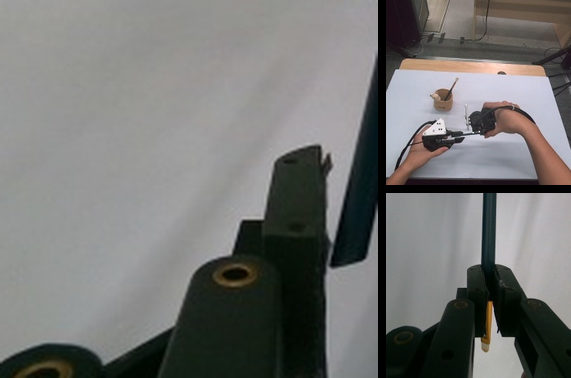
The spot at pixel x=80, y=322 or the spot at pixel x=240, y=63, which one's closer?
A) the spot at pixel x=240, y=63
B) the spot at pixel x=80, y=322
B
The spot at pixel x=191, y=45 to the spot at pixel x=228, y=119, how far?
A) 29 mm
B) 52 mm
B
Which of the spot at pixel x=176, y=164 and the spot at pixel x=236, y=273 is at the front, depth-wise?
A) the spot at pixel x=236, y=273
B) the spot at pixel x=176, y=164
A
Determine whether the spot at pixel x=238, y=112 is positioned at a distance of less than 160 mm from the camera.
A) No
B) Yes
A
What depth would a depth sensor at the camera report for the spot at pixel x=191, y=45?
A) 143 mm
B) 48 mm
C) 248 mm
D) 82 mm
C
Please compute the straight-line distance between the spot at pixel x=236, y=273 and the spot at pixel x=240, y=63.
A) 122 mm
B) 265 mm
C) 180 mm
C
